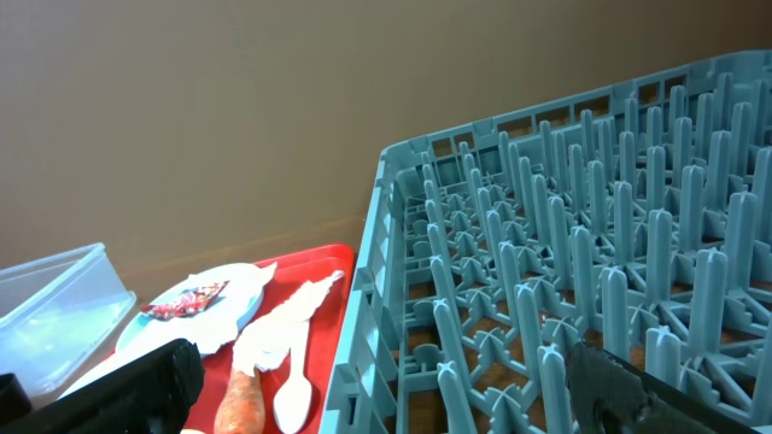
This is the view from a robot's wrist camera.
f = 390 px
How much do the fingers need to go left or right to get in line with the carrot?
11.3 cm left, approximately.
Q: in the gripper's frame, how should the end effector translate to align with the white spoon?
7.6 cm left and 20.4 cm down, roughly.
My hand camera: how far up or down to the carrot from my aim?
Should be 18.7 cm down.
